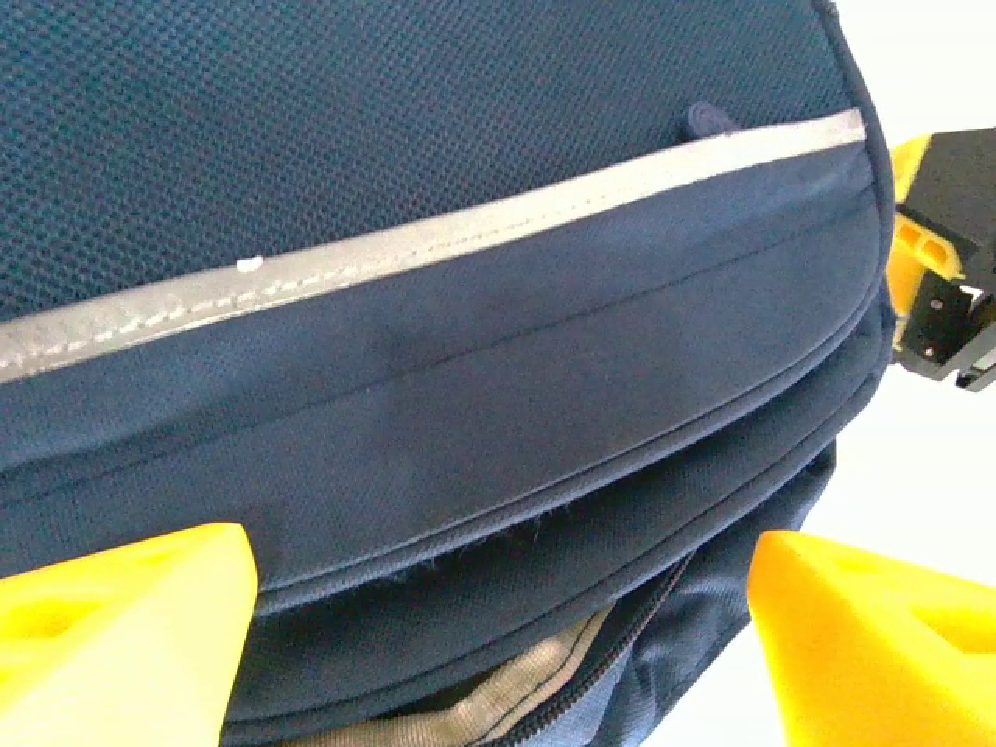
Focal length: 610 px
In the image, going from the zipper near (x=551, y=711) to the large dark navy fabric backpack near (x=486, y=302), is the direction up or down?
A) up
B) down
A) up
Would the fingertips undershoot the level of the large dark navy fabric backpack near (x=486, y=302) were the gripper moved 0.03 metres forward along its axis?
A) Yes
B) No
A) Yes
